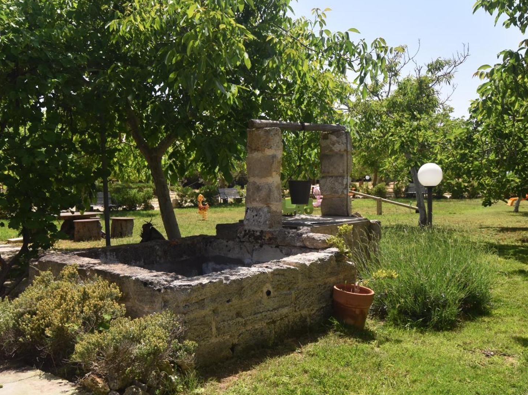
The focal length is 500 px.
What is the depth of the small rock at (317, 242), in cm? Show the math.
Edges: (302, 240), (330, 242)
Physical span ≈ 31.3 cm
Span in the image = √((330 - 302)² + (242 - 240)²) = 28 px
Distance = focal length × physical span / span in the image = 500 × 31.3 / 28 = 558.9 cm
